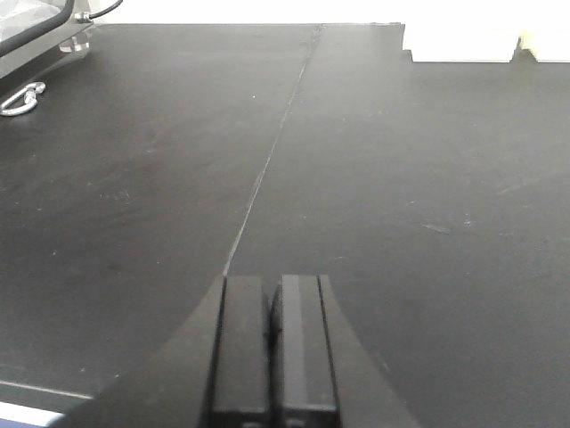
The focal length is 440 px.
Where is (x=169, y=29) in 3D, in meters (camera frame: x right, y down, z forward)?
(-0.204, -0.319, 0.859)

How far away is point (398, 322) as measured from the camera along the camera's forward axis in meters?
0.27

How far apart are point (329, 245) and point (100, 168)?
0.25 meters

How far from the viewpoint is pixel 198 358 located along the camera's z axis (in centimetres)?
7.9

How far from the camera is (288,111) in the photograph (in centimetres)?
52.0

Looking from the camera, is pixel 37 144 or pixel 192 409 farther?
pixel 37 144

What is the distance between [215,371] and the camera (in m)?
0.08

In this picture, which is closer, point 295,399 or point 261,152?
point 295,399

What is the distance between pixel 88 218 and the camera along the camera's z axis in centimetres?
37.4

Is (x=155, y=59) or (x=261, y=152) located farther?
(x=155, y=59)

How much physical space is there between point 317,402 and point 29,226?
14.39 inches

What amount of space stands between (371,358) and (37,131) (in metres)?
0.45

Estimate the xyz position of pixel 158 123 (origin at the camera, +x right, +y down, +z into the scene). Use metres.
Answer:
(-0.135, -0.082, 0.514)

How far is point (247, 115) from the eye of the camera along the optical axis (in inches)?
20.37

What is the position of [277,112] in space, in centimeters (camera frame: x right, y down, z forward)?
(0.3, -9.6, 51.7)

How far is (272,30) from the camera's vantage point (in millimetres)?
805

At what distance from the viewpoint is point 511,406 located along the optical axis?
221mm

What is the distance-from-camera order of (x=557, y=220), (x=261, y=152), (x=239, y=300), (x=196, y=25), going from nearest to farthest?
(x=239, y=300) < (x=557, y=220) < (x=261, y=152) < (x=196, y=25)

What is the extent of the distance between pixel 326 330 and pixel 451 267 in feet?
0.78

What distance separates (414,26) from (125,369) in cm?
55.3

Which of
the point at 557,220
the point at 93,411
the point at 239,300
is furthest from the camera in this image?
the point at 557,220

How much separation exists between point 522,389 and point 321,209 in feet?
0.60

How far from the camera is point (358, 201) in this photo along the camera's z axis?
0.37m
